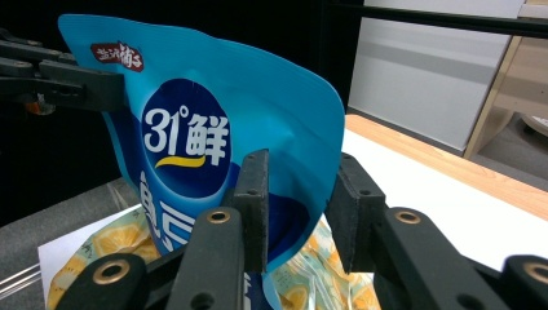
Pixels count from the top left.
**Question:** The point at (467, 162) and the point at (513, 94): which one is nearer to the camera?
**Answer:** The point at (467, 162)

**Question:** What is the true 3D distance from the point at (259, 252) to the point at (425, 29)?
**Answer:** Around 151.0cm

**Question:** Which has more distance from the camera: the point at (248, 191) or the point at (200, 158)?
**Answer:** The point at (200, 158)

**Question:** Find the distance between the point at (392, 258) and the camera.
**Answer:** Around 6.4cm

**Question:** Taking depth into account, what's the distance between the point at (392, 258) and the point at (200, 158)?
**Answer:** Around 12.1cm

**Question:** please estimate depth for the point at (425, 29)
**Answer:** Around 127.0cm

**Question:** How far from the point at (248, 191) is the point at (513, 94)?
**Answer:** Around 149.0cm

